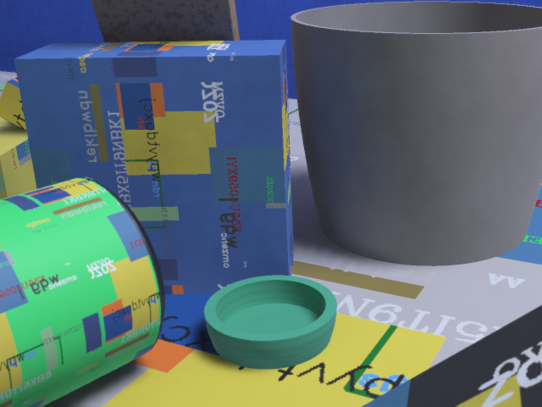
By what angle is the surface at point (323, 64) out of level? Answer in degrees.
88°
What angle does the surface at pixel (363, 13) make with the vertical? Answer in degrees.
1°
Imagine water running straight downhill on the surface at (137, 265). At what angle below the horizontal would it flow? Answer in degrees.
69°
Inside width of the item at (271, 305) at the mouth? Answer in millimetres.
46 mm
